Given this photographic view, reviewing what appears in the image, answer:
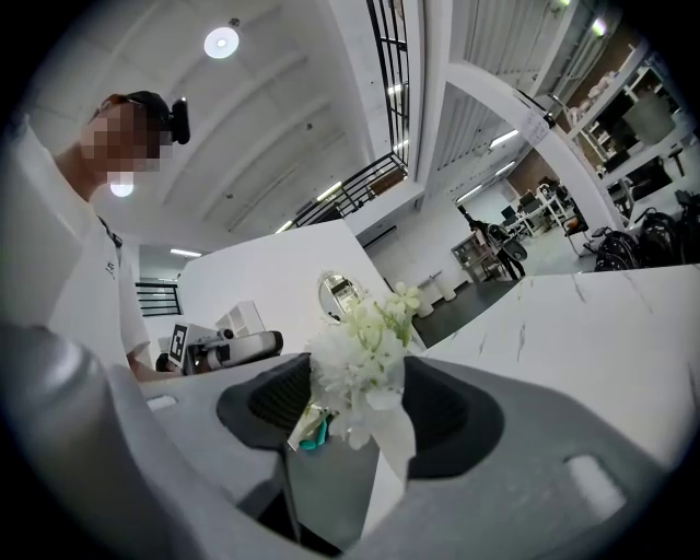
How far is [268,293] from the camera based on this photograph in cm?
220.3

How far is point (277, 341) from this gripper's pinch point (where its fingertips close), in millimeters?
132

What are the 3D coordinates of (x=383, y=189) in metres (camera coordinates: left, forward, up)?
(-0.721, 3.729, 2.123)

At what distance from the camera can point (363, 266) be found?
1917 mm

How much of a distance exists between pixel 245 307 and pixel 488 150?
6.050 m

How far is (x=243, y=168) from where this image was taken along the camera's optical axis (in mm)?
4185

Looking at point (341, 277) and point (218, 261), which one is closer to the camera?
point (341, 277)

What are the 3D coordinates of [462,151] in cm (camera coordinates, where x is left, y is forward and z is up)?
(-241.9, 278.1, 280.6)

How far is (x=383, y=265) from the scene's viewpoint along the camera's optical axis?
4659mm

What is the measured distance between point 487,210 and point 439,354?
7.493m

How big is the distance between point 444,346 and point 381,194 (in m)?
3.935

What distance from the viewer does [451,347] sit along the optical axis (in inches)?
20.00

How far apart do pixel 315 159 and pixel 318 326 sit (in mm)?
6103

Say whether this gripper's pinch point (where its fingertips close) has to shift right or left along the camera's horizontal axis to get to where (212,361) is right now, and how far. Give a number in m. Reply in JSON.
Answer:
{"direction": "left", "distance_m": 0.183}

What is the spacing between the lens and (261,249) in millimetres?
2274

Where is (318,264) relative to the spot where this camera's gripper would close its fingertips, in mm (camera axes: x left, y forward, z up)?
(429, 1937, 214)

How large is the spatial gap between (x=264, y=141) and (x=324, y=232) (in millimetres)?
4568

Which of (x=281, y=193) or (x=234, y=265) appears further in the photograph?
(x=281, y=193)

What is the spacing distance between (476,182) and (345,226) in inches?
237.86

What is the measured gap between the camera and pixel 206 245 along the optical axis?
443.0cm

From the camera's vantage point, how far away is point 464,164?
3.333 m

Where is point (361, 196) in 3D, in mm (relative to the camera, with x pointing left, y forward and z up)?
(-199, 3982, 2060)

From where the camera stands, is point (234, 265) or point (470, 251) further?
point (470, 251)

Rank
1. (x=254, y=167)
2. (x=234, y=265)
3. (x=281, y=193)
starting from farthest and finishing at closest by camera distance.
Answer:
(x=281, y=193) → (x=254, y=167) → (x=234, y=265)

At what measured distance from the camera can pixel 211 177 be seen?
3.720m

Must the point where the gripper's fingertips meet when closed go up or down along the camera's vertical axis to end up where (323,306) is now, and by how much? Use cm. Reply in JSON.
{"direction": "down", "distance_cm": 30.8}

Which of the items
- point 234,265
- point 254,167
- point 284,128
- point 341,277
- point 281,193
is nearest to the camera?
point 341,277
